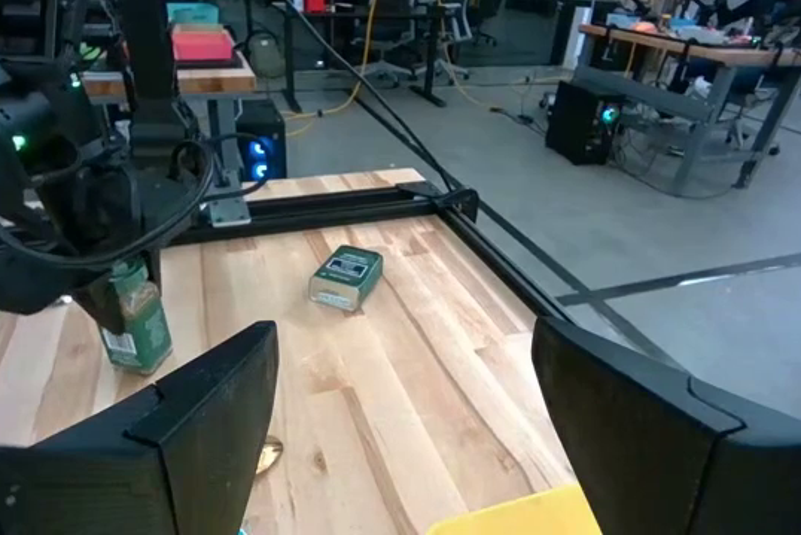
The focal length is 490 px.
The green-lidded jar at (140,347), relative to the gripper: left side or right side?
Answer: left
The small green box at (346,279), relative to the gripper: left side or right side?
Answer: left
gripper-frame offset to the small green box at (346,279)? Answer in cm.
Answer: left: 3.9 centimetres; down: 14.7 centimetres; forward: 39.8 centimetres
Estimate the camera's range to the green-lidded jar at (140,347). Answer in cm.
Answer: 42.1 centimetres
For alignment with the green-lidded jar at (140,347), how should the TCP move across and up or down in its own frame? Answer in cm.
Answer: left: 21.2 centimetres; down: 16.0 centimetres
